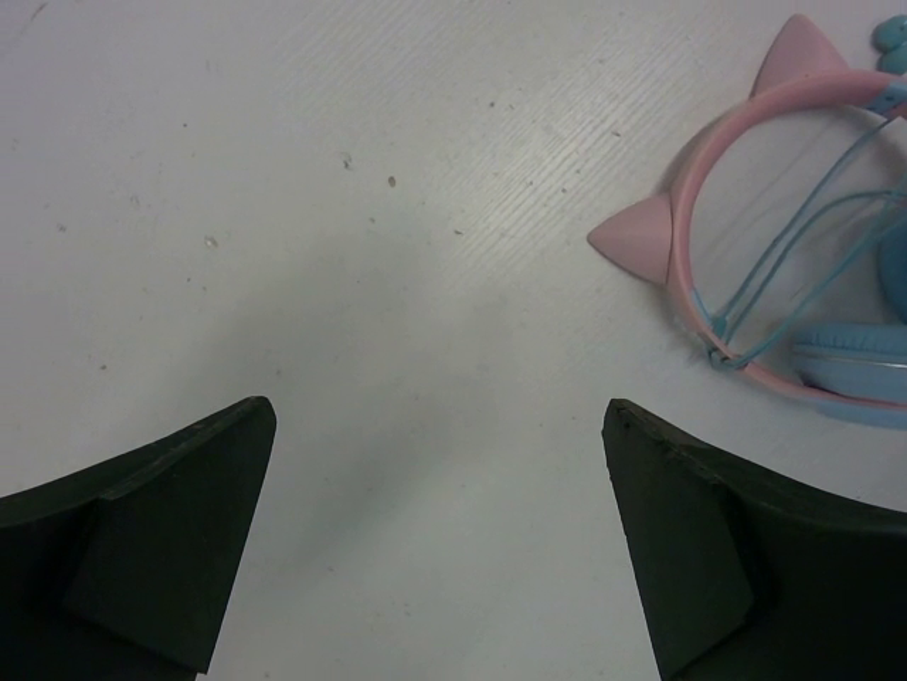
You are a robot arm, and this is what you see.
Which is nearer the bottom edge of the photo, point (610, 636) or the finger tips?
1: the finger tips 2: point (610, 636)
2: point (610, 636)

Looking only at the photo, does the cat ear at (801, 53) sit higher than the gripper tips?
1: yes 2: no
1: yes

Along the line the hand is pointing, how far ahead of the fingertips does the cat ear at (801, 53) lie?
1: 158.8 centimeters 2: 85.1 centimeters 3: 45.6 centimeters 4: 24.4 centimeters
4: 24.4 centimeters

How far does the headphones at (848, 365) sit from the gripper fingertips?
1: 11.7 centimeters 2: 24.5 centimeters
2: 24.5 centimeters

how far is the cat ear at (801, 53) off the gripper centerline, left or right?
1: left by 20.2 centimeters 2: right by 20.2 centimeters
2: right by 20.2 centimeters

